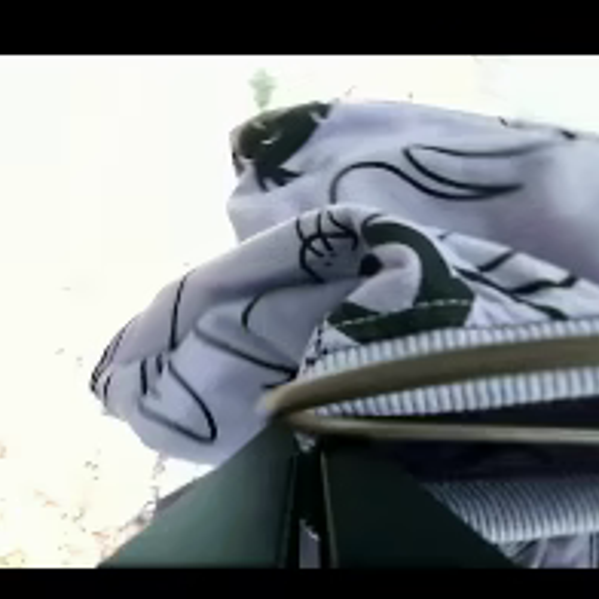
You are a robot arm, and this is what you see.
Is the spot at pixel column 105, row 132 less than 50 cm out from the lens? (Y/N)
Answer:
Y.
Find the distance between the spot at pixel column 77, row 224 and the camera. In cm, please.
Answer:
27.8 cm.
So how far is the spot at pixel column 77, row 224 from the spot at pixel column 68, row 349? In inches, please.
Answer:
1.9 in.
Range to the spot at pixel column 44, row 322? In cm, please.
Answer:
27.7 cm.
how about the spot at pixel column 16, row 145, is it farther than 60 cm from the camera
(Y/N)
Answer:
N.
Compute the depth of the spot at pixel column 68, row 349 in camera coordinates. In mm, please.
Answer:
281 mm.
